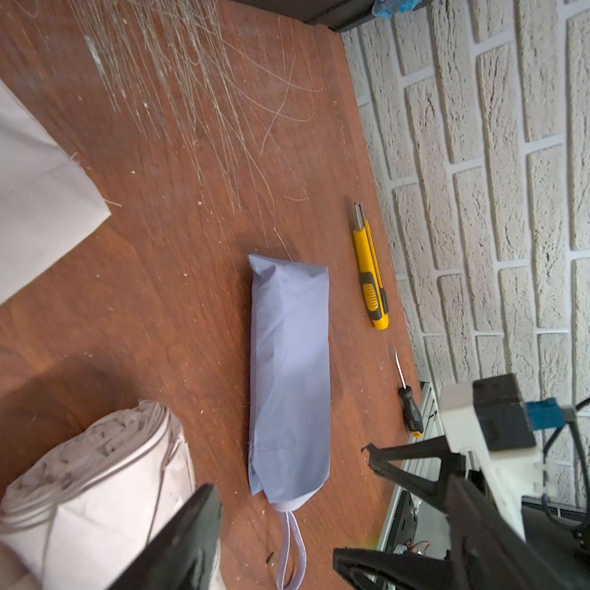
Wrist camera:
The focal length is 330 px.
- How much lateral travel brings the tool tip in line with the fabric near (x=83, y=511)? [inches] Return JSON. Positive means right.
- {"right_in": -3.6}
- Looking at the wrist camera feed, what's the up/down separation between the fabric near (x=83, y=511) and the gripper's pointing line? [inches] Return JSON. Positive means down.
- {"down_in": 1.1}
- Distance from the jaw tips to the fabric near (x=83, y=511) along the approach axis? [inches] Return JSON.
- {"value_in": 0.5}
